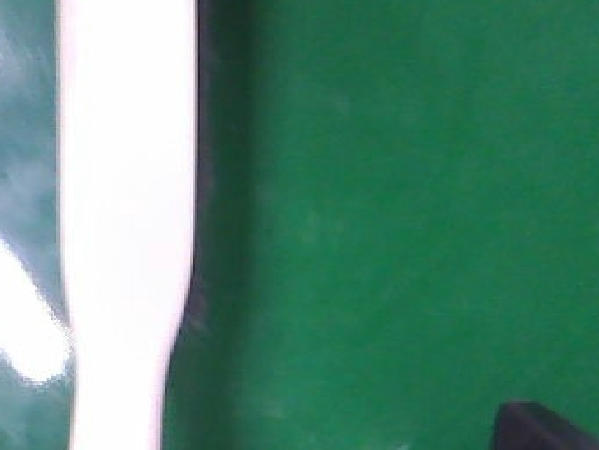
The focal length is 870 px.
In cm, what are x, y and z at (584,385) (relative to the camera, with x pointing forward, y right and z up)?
(28.7, 9.0, -5.1)

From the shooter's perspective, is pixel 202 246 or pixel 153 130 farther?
pixel 202 246

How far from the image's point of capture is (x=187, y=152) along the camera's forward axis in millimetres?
235

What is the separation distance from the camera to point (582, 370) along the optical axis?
0.288m

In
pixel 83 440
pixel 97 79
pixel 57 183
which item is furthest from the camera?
pixel 57 183

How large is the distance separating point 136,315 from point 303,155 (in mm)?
94

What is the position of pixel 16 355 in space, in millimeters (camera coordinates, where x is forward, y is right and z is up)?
(274, -92, -43)

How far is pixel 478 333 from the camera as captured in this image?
287mm

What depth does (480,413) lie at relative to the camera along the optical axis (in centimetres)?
28.4

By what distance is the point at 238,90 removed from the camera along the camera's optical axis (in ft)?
0.959

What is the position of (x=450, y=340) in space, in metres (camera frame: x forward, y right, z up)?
(0.286, 0.048, -0.037)

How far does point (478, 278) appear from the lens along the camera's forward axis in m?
0.289

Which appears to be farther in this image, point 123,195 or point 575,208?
point 575,208

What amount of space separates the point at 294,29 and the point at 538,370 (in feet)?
0.451

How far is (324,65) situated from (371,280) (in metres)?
0.074

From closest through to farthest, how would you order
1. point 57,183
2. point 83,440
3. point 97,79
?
point 83,440
point 97,79
point 57,183

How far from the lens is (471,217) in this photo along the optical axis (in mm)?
292

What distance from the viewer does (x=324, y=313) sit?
284 mm

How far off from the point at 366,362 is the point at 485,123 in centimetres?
8.8

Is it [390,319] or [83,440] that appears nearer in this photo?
[83,440]

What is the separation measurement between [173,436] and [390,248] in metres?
0.094

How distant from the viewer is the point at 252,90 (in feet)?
0.960

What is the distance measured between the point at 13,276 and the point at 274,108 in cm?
10.4
